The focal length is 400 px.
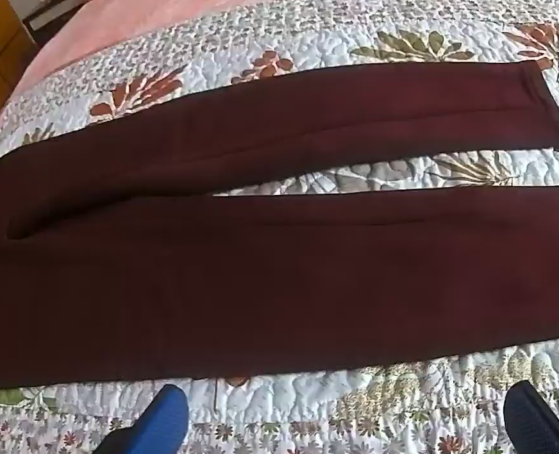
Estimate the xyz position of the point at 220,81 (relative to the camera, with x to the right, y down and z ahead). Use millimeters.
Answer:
(-81, -188, 485)

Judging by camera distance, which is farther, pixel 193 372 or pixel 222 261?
pixel 222 261

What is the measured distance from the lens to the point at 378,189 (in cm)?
33.2

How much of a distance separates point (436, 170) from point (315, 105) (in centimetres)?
14.6

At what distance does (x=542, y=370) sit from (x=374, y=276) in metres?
0.141

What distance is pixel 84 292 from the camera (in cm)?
34.5

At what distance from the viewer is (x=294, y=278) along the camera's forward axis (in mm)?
299

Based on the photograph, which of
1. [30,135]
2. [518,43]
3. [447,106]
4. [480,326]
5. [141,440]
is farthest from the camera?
[30,135]

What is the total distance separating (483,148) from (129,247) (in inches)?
13.63

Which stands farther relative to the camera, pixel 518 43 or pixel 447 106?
pixel 518 43

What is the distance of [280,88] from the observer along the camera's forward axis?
1.416 feet

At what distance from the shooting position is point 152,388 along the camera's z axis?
28.2cm

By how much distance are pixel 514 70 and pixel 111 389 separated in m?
0.523

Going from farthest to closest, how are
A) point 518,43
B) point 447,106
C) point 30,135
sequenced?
point 30,135
point 518,43
point 447,106

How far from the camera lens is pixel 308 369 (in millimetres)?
259

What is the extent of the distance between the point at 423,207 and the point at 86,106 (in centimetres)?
53.3

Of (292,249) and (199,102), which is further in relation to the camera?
(199,102)

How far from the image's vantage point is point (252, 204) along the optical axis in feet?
1.143

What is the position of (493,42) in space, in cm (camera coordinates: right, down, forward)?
(26.6, -25.3, 42.0)

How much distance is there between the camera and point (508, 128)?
33.0 cm

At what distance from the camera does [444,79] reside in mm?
385

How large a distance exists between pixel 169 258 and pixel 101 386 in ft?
0.421

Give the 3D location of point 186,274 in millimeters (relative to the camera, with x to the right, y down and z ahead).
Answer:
(-79, 38, 326)
